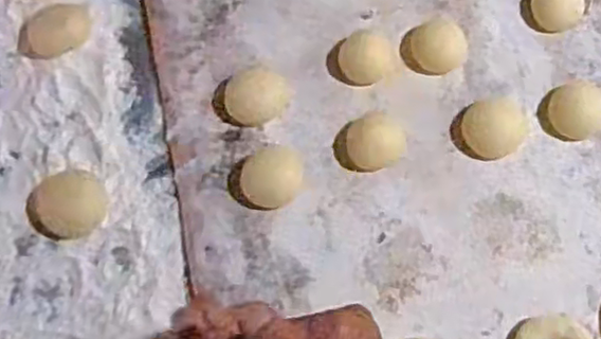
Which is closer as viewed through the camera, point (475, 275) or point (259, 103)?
point (475, 275)

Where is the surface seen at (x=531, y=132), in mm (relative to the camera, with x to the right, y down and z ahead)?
(200, -31, 563)

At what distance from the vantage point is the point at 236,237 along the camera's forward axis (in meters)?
0.579

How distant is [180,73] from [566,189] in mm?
351

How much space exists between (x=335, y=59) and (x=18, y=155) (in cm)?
27.4

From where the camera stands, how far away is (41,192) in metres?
0.618

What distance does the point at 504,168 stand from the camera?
560 millimetres

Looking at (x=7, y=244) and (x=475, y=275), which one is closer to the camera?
(x=475, y=275)

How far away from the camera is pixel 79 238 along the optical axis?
1.981 feet

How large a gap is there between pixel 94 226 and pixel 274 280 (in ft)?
0.510

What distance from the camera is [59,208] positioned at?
61.2 cm

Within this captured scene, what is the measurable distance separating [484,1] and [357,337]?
0.363 m

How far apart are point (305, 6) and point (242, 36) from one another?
62 mm

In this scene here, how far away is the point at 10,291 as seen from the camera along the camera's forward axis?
1.967 feet

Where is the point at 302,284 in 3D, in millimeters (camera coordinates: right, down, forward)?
(5, 91, 559)

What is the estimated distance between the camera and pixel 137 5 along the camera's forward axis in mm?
668

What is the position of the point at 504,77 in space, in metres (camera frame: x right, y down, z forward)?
(0.183, -0.082, 0.587)

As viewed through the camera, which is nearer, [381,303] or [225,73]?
[381,303]

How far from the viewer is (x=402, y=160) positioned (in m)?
0.578

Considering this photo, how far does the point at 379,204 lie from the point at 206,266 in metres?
0.146

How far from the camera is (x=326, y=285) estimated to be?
0.555 m
